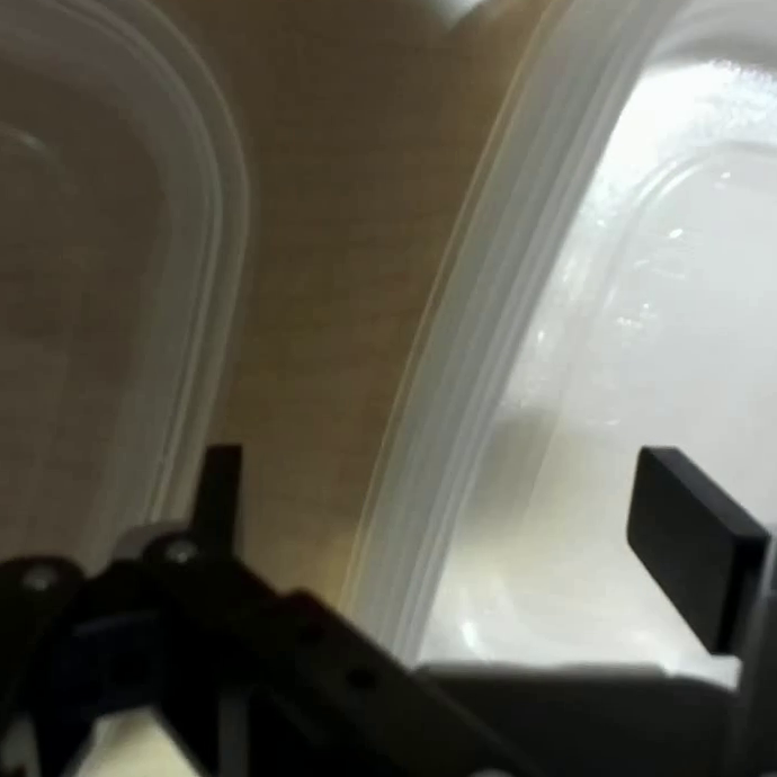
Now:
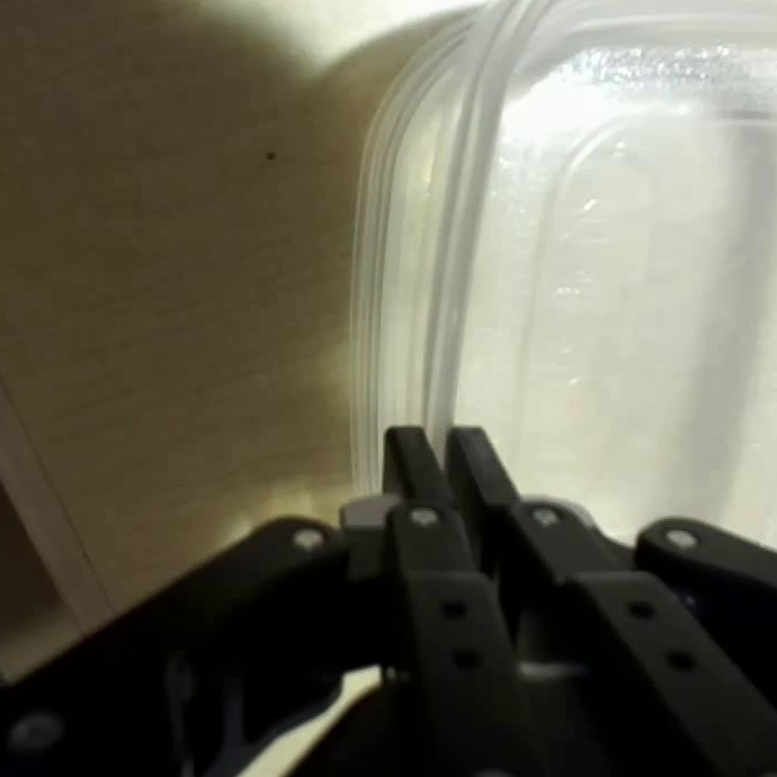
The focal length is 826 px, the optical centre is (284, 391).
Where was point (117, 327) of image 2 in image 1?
out of view
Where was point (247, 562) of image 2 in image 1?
on the gripper
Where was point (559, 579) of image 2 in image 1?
on the gripper
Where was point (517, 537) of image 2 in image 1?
on the gripper
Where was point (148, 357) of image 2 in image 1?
out of view
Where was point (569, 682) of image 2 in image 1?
on the gripper
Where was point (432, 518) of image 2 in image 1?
on the gripper
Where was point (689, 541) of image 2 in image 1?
on the gripper
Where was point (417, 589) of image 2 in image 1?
on the gripper
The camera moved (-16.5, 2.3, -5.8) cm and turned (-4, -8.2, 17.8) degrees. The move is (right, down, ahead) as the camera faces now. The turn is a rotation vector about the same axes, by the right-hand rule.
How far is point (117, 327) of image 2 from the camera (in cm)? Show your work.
Match in image 1: out of view, so can't triangulate
Depth by eye: about 28.3 cm
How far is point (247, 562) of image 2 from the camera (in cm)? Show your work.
Match in image 1: it moves with the camera, so can't triangulate
Depth by eye: about 11.4 cm
